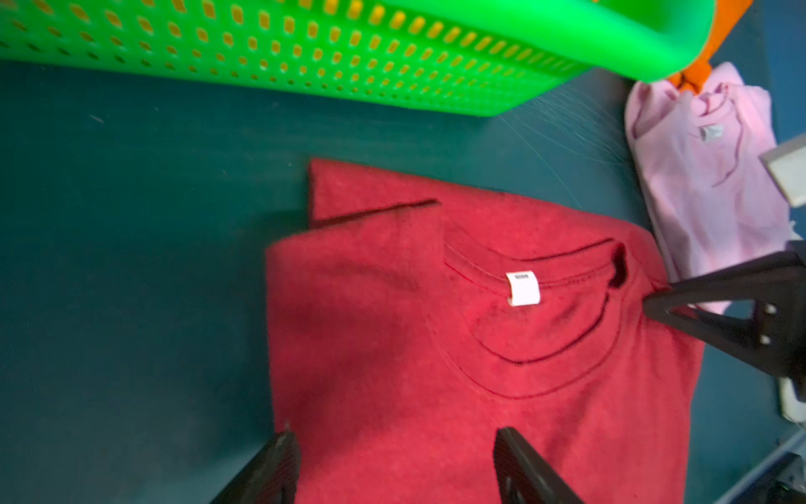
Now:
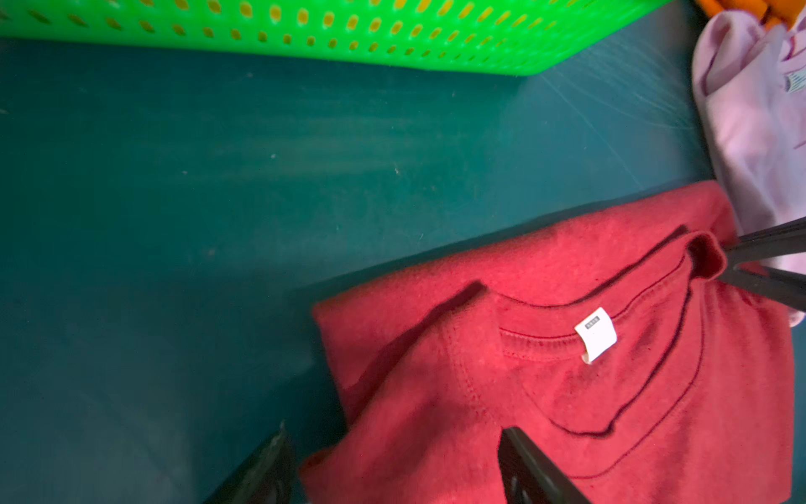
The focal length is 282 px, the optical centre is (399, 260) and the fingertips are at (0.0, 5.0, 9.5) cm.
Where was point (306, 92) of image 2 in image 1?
[316, 119]
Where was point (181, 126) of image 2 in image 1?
[223, 138]
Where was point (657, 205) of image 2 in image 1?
[591, 216]
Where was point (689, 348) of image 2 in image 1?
[602, 338]
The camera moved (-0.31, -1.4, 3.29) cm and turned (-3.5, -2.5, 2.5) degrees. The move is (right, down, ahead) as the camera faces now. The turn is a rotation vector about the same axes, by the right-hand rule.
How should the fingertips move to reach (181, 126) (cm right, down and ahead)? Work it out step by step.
Match in image 1: (223, 138)
Lens distortion: small
Corrected for the turn = (223, 138) rotated by (3.5, 2.5, -2.5) degrees = (230, 128)
Shift in x = 230 − 181 = 49 px
Pixels from centre = 230 − 399 = -169 px
Depth = (focal length × move right − pixels from centre × move ahead) ÷ shift = (282 × (-0.31) − (-169) × 3.29) ÷ 49 = (-87.42 − (-556.01)) ÷ 49 = 468.59 ÷ 49 = 9.6 cm
Right of the camera ≈ -7.4 cm
Down from the camera ≈ -4.3 cm
Offset = (right, down, depth) − fingertips = (-7.4, -4.3, 9.6) − (0.0, 5.0, 9.5) = (-7.4, -9.3, 0.1) cm
Between the fingers? no
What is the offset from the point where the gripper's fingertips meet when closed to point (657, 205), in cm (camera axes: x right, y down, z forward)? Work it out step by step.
Match in image 1: (591, 216)
Lens distortion: small
Corrected for the turn = (591, 216) rotated by (3.5, 2.5, -2.5) degrees = (610, 187)
Shift in x = 610 − 657 = -47 px
Pixels from centre = 610 − 399 = 211 px
Depth = (focal length × move right − pixels from centre × move ahead) ÷ shift = (282 × (-0.31) − 211 × 3.29) ÷ (-47) = (-87.42 − 694.19) ÷ (-47) = -781.61 ÷ (-47) = 16.6 cm
Right of the camera = (x − centre x) × depth ÷ focal length = (657 − 399) × 16.6 ÷ 282 = 15.2 cm
Down from the camera = (y − centre y) × depth ÷ focal length = (205 − 260) × 16.6 ÷ 282 = -3.2 cm
Offset = (right, down, depth) − fingertips = (15.2, -3.2, 16.6) − (0.0, 5.0, 9.5) = (15.2, -8.2, 7.1) cm
Between the fingers? no
